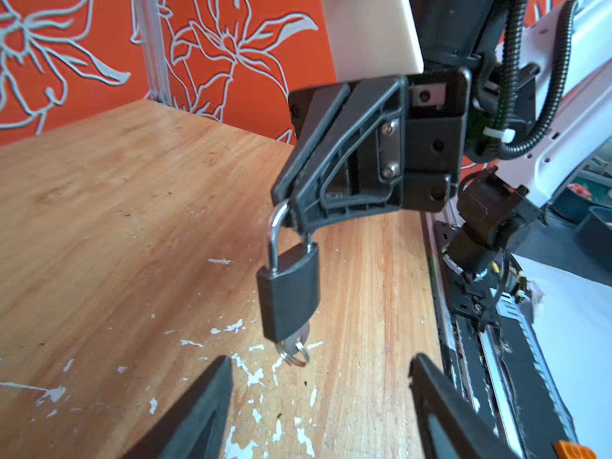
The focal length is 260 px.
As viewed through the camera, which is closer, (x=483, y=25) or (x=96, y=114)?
(x=483, y=25)

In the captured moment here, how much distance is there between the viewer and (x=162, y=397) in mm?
234

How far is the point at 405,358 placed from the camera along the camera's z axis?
0.291 metres

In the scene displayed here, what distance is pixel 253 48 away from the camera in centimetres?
60.4

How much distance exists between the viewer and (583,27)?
18.7 cm

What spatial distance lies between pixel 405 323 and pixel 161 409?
0.267m

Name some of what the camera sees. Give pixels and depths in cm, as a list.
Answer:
- dark padlock (290, 293): 9.7 cm
- table (85, 238): 33.8 cm

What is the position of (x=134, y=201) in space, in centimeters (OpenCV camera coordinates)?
(-25.6, -4.1, 39.9)

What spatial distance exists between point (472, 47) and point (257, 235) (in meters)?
0.318

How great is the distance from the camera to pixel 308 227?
0.100 m

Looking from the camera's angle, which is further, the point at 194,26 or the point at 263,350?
the point at 194,26

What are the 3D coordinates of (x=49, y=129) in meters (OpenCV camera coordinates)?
(-0.487, -0.180, 0.513)

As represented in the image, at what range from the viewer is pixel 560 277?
1.447 ft

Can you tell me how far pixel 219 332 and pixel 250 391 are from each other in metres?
0.065

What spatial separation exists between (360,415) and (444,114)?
0.821ft

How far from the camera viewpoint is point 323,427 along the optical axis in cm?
23.6

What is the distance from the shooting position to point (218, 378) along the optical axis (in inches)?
3.43

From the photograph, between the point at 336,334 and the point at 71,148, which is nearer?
the point at 336,334
